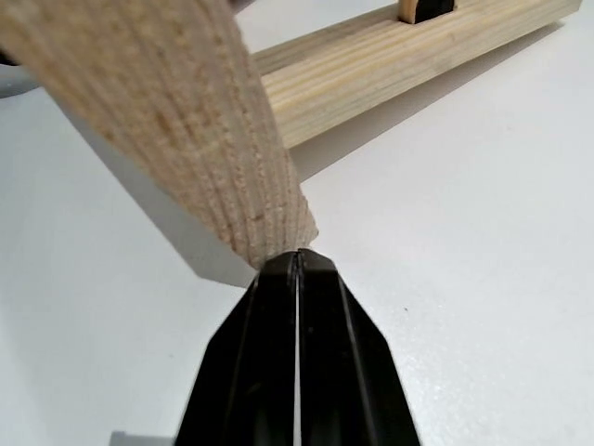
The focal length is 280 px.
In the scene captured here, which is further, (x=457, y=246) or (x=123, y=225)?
(x=123, y=225)

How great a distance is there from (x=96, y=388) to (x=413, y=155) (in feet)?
0.532

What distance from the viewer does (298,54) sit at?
0.120m

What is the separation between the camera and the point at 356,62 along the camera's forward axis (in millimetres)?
114

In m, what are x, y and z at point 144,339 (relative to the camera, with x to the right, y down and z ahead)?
(-0.060, 0.040, 0.111)

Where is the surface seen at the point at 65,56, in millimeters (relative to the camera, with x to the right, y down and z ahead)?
(-34, -27, 40)

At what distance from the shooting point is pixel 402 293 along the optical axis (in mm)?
102

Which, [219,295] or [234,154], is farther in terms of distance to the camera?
[219,295]

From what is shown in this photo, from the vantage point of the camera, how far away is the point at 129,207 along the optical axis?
0.478ft

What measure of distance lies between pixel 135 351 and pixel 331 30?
166mm

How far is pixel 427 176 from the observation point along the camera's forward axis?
124 mm

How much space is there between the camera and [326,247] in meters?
0.115

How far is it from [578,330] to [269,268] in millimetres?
100

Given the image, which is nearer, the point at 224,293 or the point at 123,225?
the point at 224,293

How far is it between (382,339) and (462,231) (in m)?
0.068

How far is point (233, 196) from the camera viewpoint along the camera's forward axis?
0.228 feet

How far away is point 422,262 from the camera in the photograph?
10.7 cm
